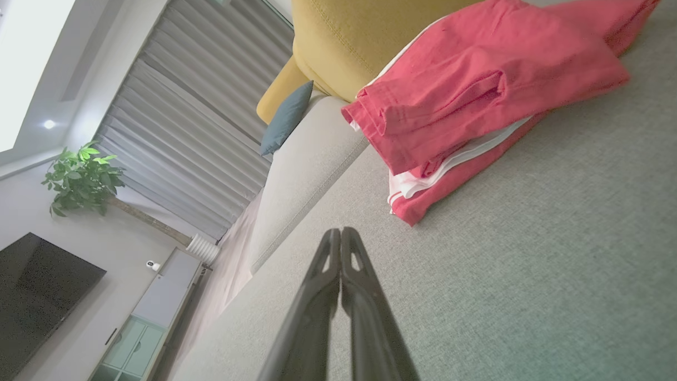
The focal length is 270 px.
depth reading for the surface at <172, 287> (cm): 257
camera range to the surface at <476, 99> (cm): 19
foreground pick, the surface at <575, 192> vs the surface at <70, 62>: surface at <575, 192>
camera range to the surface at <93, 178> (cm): 287
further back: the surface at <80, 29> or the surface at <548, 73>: surface at <80, 29>
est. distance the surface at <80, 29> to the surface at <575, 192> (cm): 387
